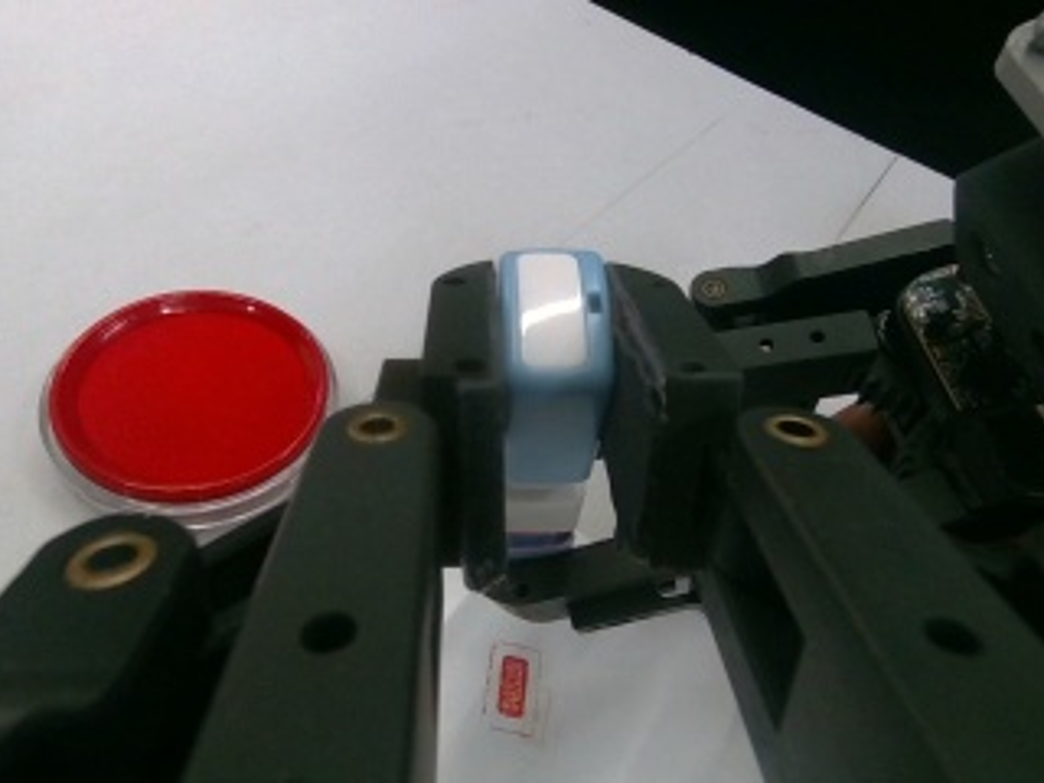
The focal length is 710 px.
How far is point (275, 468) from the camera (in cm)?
19.2
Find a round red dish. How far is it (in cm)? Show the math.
Location: (190, 386)
Opposite edges: (50, 396), (327, 396)
Size in the image = 327 - 50 = 277 px
Physical size ≈ 7.3 cm
Distance = focal length · physical size / size in the image = 710 · 7.3 / 277 = 18.7 cm
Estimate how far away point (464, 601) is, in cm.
19.0
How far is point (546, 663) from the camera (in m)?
0.183
